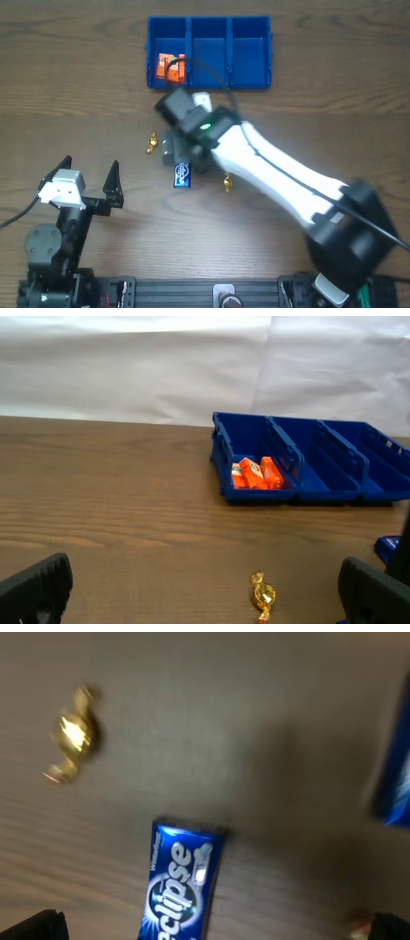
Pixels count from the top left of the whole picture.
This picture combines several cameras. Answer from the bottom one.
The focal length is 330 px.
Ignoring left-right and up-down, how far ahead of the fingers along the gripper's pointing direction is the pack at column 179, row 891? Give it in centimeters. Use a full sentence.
Depth-wise, along the approach, the pack at column 179, row 891 lies in front of the fingers by 8.6 cm.
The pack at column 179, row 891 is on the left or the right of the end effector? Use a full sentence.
In the photo, the pack at column 179, row 891 is found to the left of the gripper.
